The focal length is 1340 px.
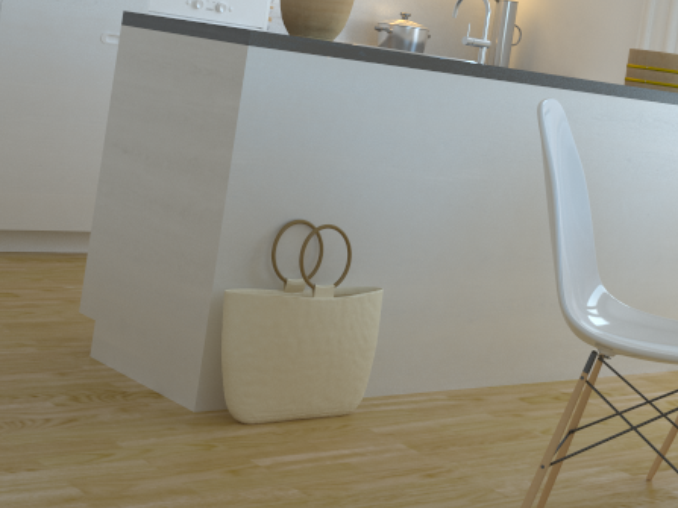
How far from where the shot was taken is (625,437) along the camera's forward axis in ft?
12.3

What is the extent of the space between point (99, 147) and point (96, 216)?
4.61 ft

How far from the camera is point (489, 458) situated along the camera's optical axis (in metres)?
3.37

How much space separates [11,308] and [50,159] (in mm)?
962

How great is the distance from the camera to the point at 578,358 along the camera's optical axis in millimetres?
4351

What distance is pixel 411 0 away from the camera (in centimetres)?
678

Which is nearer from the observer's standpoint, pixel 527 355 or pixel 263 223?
pixel 263 223

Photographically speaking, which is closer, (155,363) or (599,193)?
(155,363)

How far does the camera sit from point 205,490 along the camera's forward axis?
9.40 feet

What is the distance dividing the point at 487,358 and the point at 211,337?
1.03 meters

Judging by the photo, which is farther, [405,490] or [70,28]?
[70,28]

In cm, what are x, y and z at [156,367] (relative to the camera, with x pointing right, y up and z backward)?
(-46, -28, -353)

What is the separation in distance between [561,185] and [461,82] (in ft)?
3.41

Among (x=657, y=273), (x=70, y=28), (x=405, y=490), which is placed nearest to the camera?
(x=405, y=490)

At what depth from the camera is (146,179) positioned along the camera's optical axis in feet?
11.8

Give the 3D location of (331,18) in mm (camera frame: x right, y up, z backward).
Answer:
(-21, 619, -3507)

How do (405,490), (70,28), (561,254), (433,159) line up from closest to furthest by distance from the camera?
(561,254) < (405,490) < (433,159) < (70,28)

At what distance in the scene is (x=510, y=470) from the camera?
3299mm

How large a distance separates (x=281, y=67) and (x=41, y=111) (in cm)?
186

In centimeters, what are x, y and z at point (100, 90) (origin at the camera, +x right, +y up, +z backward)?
(-90, 62, -507)

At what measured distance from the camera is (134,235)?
362 centimetres

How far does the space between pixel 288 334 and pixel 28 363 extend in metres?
0.75

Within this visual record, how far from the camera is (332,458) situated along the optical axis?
3.20 m
